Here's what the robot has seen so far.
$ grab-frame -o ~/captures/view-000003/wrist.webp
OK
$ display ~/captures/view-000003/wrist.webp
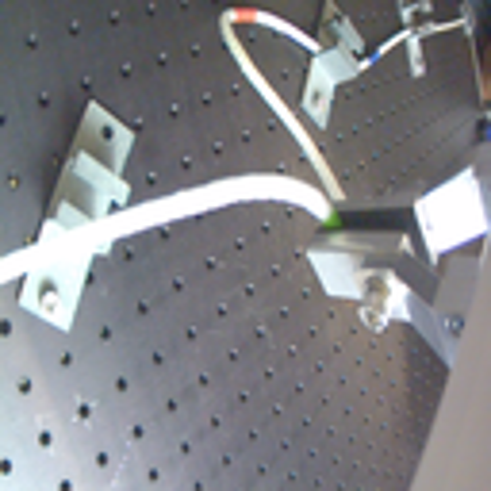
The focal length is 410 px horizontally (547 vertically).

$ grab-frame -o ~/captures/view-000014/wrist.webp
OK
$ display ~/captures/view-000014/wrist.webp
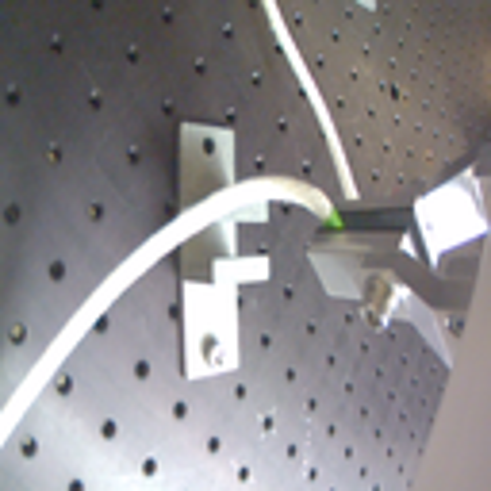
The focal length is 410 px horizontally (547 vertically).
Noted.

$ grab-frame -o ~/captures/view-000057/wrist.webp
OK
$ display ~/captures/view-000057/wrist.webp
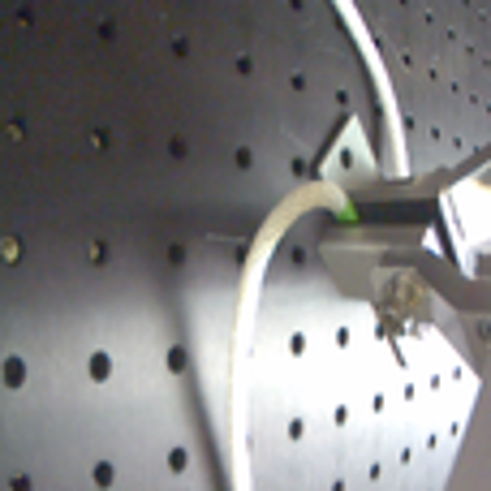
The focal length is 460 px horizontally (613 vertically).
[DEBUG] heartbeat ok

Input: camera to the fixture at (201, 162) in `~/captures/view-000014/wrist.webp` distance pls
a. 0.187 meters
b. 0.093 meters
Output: a. 0.187 meters
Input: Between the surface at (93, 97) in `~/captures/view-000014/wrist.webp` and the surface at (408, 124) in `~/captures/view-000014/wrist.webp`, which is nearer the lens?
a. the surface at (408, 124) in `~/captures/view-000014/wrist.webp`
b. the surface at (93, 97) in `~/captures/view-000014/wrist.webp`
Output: b. the surface at (93, 97) in `~/captures/view-000014/wrist.webp`
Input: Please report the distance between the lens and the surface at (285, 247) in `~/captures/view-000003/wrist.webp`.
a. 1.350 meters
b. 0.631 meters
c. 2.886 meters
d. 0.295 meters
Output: d. 0.295 meters
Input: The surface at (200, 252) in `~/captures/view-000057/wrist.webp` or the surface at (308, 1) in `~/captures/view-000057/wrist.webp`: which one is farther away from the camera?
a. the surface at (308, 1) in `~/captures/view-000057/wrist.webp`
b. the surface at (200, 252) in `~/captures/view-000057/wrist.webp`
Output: a. the surface at (308, 1) in `~/captures/view-000057/wrist.webp`
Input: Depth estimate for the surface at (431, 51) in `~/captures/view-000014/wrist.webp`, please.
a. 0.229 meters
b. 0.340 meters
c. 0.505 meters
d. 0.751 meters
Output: b. 0.340 meters
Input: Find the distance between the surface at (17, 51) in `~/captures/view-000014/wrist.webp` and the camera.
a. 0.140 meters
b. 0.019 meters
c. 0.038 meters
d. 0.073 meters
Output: a. 0.140 meters
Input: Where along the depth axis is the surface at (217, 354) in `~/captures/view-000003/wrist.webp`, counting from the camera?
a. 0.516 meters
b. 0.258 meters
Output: b. 0.258 meters
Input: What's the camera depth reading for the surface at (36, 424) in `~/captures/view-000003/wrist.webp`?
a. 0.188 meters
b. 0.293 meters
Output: a. 0.188 meters
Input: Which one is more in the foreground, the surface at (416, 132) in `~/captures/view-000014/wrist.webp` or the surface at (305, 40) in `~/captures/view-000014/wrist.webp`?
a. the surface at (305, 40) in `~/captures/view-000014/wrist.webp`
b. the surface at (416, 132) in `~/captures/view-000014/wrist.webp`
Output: a. the surface at (305, 40) in `~/captures/view-000014/wrist.webp`
